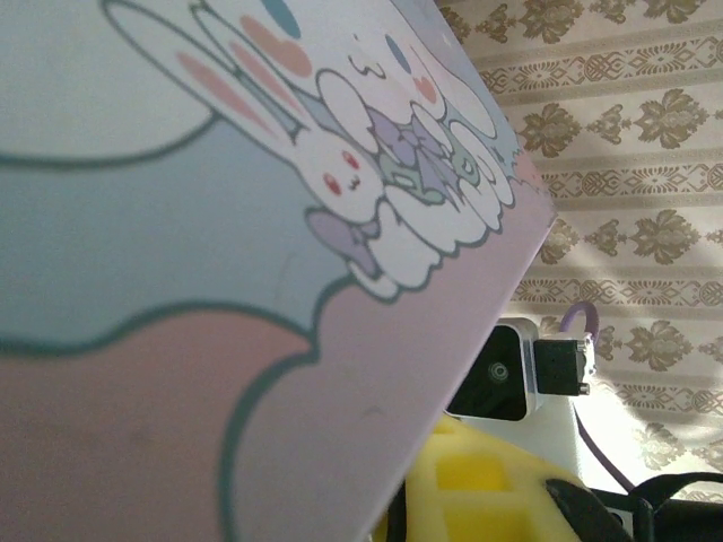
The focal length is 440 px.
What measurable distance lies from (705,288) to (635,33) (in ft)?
1.049

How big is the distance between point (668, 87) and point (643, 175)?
103mm

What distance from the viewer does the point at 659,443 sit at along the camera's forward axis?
580 mm

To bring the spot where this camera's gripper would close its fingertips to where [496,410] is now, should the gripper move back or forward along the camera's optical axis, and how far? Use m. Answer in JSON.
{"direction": "forward", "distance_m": 0.096}

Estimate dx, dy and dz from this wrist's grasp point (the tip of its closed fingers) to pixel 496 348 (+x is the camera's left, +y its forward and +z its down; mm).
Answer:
(-55, 97, -1)

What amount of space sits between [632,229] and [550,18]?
0.933 feet

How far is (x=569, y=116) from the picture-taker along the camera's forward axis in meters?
0.556

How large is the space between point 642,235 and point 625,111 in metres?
0.155

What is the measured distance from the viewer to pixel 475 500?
0.061 m

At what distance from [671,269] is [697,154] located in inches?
5.50

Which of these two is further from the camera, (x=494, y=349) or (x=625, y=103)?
(x=625, y=103)

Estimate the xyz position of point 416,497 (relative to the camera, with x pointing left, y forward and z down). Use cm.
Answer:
(-0.7, 6.1, 3.1)

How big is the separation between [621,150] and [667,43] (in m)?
0.126

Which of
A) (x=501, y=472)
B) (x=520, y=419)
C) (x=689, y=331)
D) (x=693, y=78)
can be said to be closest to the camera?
(x=501, y=472)

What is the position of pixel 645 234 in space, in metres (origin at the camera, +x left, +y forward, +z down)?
(-0.352, 0.548, -0.047)

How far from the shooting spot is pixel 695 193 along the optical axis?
0.523 m

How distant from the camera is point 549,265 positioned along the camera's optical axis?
1.944ft

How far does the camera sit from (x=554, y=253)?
23.17 inches

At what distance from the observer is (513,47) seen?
1.857 ft

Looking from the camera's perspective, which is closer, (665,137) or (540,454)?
(540,454)

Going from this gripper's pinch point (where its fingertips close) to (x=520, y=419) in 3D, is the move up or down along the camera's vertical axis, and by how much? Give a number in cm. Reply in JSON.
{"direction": "down", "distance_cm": 2.7}

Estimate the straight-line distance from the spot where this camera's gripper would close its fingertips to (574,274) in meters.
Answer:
0.563

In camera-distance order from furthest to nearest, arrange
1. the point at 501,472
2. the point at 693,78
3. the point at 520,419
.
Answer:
the point at 693,78 > the point at 520,419 > the point at 501,472

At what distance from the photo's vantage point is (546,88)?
0.560 m

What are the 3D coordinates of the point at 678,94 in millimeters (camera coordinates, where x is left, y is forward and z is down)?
(-369, 513, -209)

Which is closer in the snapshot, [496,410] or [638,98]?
[496,410]

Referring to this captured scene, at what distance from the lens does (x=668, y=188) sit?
532 millimetres
